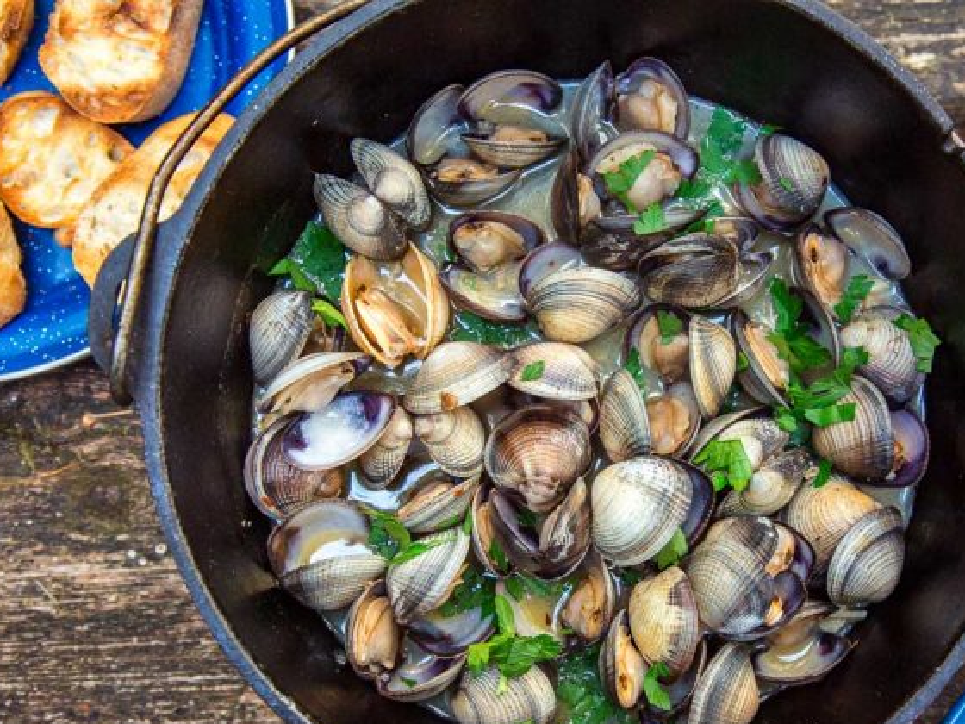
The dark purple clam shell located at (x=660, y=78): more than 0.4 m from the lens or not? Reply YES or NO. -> YES
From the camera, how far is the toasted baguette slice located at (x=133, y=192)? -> 0.61 m
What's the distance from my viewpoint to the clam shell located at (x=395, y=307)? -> 0.59 m
